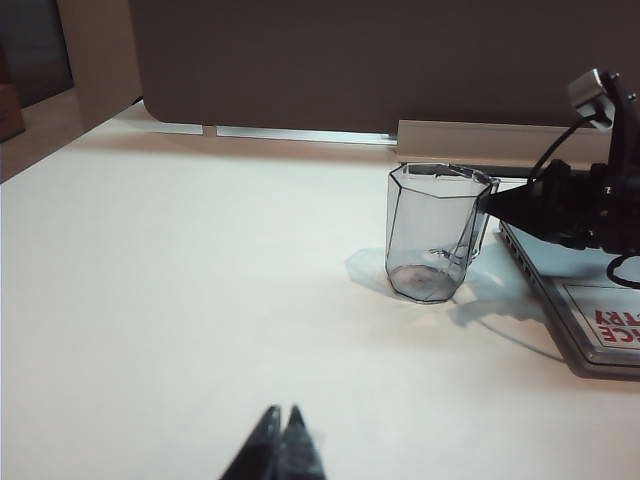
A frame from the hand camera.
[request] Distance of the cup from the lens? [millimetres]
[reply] Roughly 351 mm
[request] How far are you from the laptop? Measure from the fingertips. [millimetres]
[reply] Roughly 337 mm
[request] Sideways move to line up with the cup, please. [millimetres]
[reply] Right by 90 mm
